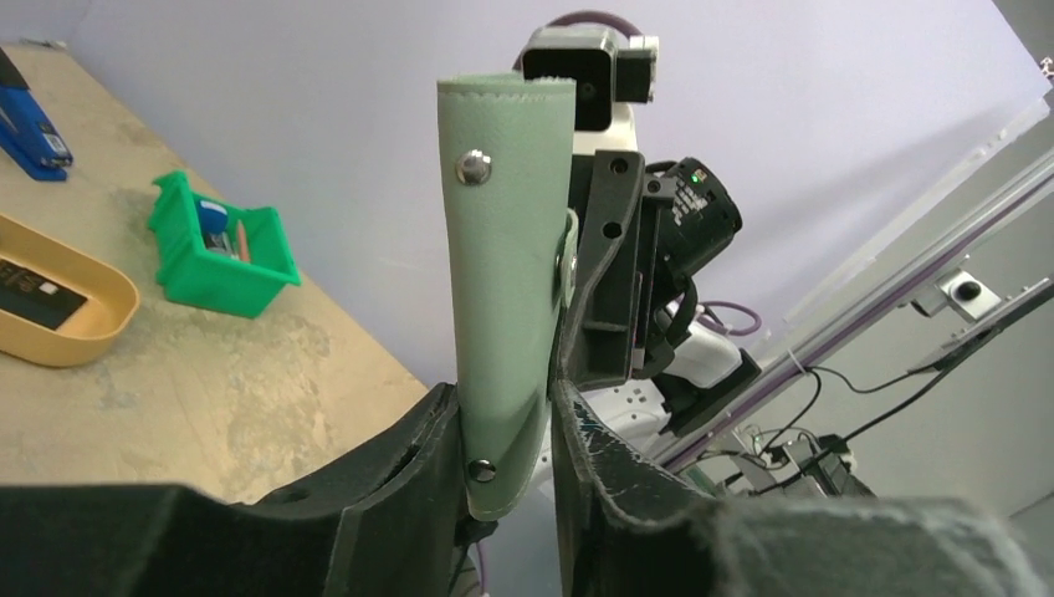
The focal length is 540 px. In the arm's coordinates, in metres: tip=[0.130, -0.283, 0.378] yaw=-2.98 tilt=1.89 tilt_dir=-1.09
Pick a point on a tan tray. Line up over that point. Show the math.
Tan tray: pixel (77, 336)
Spot straight below the gripper: below the picture
Offset right in the picture ≈ -0.187 m
Offset up in the picture ≈ 0.247 m
Picture right, in the arm's axes = (cos(yaw), sin(yaw)) = (cos(-2.98), sin(-2.98)) = (-0.987, -0.161)
Picture up, in the arm's axes = (-sin(yaw), cos(yaw)) = (0.161, -0.987)
Move = offset right · picture right + offset up · picture up = -0.187 · (-0.987, -0.161) + 0.247 · (0.161, -0.987) = (0.224, -0.214) m
Target = tip + move = (0.130, -0.283) + (0.224, -0.214) = (0.354, -0.497) m
Distance to move = √(0.224² + (-0.214)²) = 0.310 m
Already lined up (within 0.02 m)? 0.310 ≥ 0.02, so no
